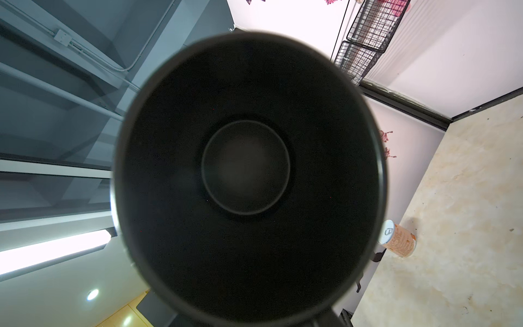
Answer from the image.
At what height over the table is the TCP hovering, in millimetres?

The drop is 359 millimeters.

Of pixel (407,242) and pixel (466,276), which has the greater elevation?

Pixel (407,242) is higher.

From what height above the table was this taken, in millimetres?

The camera is at 359 millimeters.

